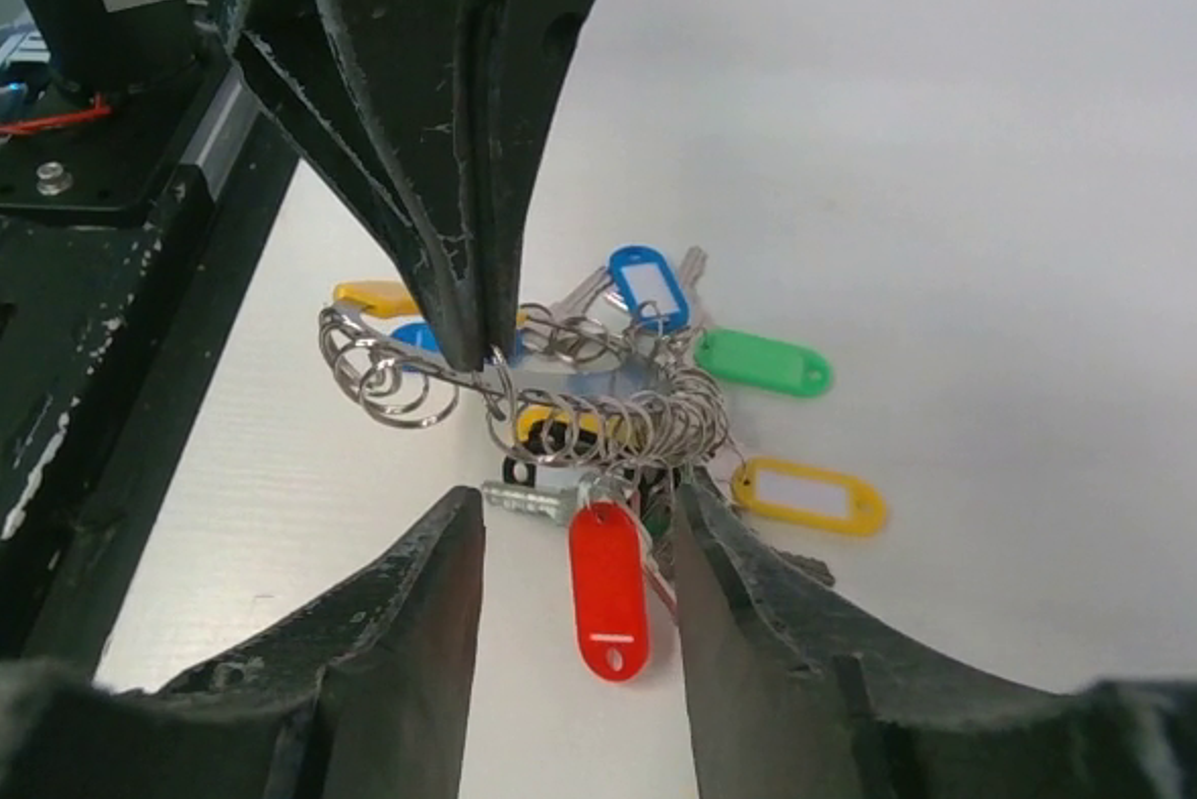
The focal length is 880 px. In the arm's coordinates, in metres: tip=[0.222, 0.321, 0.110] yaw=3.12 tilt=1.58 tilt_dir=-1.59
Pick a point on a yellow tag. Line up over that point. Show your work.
Yellow tag: pixel (805, 495)
Going straight down, the gripper lands at: (582, 724)
Gap right in the picture ≈ 0.071 m
Gap up in the picture ≈ 0.074 m
Picture right, in the arm's axes = (cos(yaw), sin(yaw)) = (cos(3.12), sin(3.12)) = (-1.000, 0.022)
Picture up, in the arm's axes = (-sin(yaw), cos(yaw)) = (-0.022, -1.000)
Move = gap right × picture right + gap up × picture up = 0.071 × (-1.000, 0.022) + 0.074 × (-0.022, -1.000) = (-0.073, -0.072) m
Goal = tip + move = (0.222, 0.321) + (-0.073, -0.072) = (0.149, 0.249) m
Length of the move = √((-0.073)² + (-0.072)²) = 0.103 m
Lined up to begin with (within 0.02 m)? 0.103 ≥ 0.02, so no
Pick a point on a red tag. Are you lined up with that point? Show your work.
Red tag: pixel (614, 641)
Going straight down, the gripper lands at: (582, 724)
Gap right in the picture ≈ 0.009 m
Gap up in the picture ≈ 0.018 m
Picture right, in the arm's axes = (cos(yaw), sin(yaw)) = (cos(3.12), sin(3.12)) = (-1.000, 0.022)
Picture up, in the arm's axes = (-sin(yaw), cos(yaw)) = (-0.022, -1.000)
Move = gap right × picture right + gap up × picture up = 0.009 × (-1.000, 0.022) + 0.018 × (-0.022, -1.000) = (-0.009, -0.018) m
Goal = tip + move = (0.222, 0.321) + (-0.009, -0.018) = (0.213, 0.303) m
Length of the move = √((-0.009)² + (-0.018)²) = 0.02012 m
Lined up (within 0.02 m)? 0.02012 ≥ 0.02, so no
